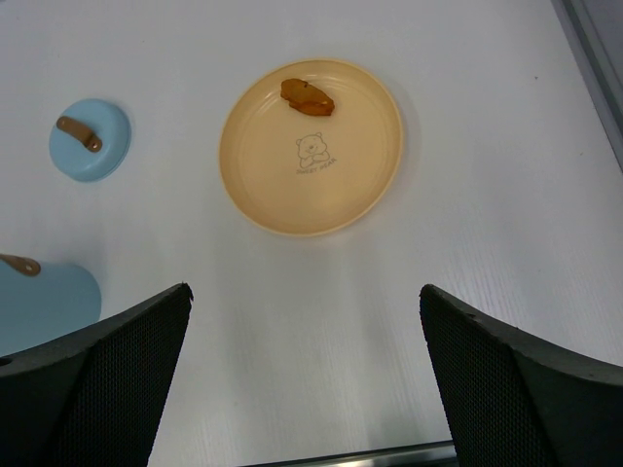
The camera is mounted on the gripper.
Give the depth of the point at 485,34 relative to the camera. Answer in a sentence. The image puts the point at 485,34 at a depth of 405 millimetres.
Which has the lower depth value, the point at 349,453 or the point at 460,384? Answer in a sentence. Between the point at 460,384 and the point at 349,453, the nearer to the camera turns out to be the point at 460,384.
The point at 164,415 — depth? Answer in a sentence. From the viewpoint of this photo, the point at 164,415 is 407 millimetres away.
